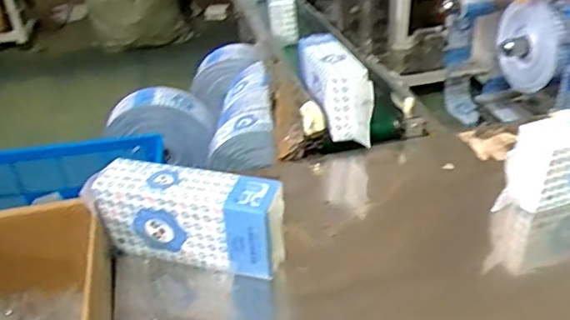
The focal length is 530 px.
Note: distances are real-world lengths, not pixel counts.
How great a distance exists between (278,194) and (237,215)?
0.078 m

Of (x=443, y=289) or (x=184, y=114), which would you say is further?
(x=184, y=114)

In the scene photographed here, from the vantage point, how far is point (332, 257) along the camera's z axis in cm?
103.6

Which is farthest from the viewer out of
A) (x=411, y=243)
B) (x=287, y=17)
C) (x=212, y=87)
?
(x=212, y=87)

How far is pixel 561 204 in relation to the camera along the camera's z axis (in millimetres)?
1064

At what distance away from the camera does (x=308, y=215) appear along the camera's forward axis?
110.6 cm

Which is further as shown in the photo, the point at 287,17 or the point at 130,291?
the point at 287,17

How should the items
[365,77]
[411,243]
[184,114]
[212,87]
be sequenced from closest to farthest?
[411,243]
[365,77]
[184,114]
[212,87]

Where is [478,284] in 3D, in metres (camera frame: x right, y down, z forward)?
(0.383, 0.246, 1.052)

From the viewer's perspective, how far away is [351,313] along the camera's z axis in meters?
1.017

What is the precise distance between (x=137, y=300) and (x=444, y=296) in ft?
1.870

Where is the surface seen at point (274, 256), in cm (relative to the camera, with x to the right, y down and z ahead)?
(-1.8, 17.0, 94.2)

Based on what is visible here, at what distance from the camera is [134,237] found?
3.140 feet

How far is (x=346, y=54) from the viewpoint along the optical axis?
1232mm

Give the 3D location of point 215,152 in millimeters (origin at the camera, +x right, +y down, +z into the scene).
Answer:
(-257, -26, 1964)

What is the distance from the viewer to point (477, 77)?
9.075 feet

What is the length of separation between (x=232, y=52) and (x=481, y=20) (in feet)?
4.229

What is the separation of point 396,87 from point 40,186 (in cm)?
124.7

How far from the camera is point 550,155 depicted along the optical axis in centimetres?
96.4

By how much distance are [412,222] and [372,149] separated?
11.32 inches

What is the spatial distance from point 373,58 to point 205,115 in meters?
0.926

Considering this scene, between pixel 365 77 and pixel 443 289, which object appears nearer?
pixel 443 289

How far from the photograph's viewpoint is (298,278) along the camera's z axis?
3.333 feet
